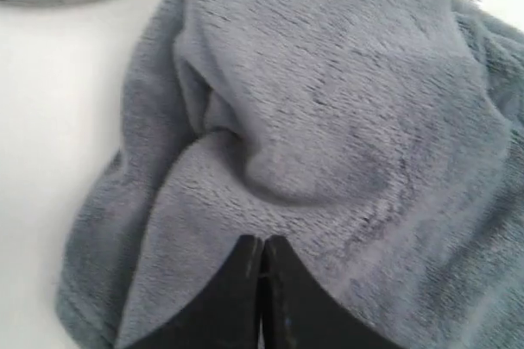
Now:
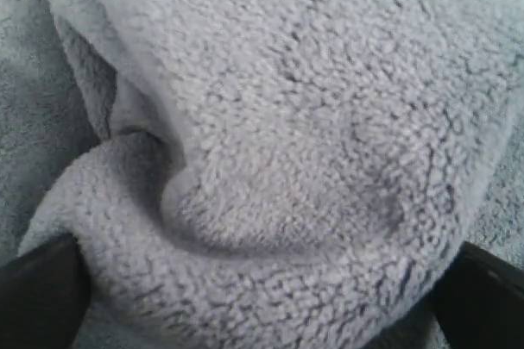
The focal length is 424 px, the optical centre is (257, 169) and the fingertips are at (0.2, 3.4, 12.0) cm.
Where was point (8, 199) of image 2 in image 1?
[149, 167]
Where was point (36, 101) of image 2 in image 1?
[160, 108]
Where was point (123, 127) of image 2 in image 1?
[213, 127]
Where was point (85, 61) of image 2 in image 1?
[192, 84]
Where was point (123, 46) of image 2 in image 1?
[224, 80]
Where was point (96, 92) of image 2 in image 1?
[196, 104]
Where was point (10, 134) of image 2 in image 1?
[147, 128]
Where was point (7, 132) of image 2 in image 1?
[145, 127]
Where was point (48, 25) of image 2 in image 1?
[168, 61]
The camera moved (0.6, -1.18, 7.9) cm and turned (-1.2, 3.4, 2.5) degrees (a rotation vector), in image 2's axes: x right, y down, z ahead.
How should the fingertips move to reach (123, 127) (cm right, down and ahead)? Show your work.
Match in image 1: (213, 127)
Lens distortion: small
Without the rotation = (213, 127) rotated by (1.2, -3.4, -2.5) degrees = (185, 120)
Shift in x = 185 − 123 = 62 px
Pixels from centre = 185 − 257 = -72 px
Depth = (focal length × move right − pixels from centre × move ahead) ÷ shift = (424 × 0.6 − (-72) × 7.9) ÷ 62 = (254.4 − (-568.8)) ÷ 62 = 823.2 ÷ 62 = 13.3 cm
Right of the camera = (x − centre x) × depth ÷ focal length = (123 − 257) × 13.3 ÷ 424 = -4.2 cm
Down from the camera = (y − centre y) × depth ÷ focal length = (127 − 169) × 13.3 ÷ 424 = -1.3 cm
From the fingertips = (right, down, depth) − fingertips = (-4.2, -1.3, 13.3) − (0.2, 3.4, 12.0) = (-4.4, -4.7, 1.3) cm
If I closed now, would that point be between the fingertips? no
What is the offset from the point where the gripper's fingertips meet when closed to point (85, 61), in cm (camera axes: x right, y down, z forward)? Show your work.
Match in image 1: (192, 84)
Lens distortion: small
Without the rotation = (192, 84) rotated by (1.2, -3.4, -2.5) degrees = (162, 77)
Shift in x = 162 − 85 = 77 px
Pixels from centre = 162 − 257 = -95 px
Depth = (focal length × move right − pixels from centre × move ahead) ÷ shift = (424 × 0.6 − (-95) × 7.9) ÷ 77 = (254.4 − (-750.5)) ÷ 77 = 1004.9 ÷ 77 = 13.1 cm
Right of the camera = (x − centre x) × depth ÷ focal length = (85 − 257) × 13.1 ÷ 424 = -5.3 cm
Down from the camera = (y − centre y) × depth ÷ focal length = (61 − 169) × 13.1 ÷ 424 = -3.3 cm
From the fingertips = (right, down, depth) − fingertips = (-5.3, -3.3, 13.1) − (0.2, 3.4, 12.0) = (-5.5, -6.7, 1.1) cm
If I closed now, would that point be between the fingertips? no
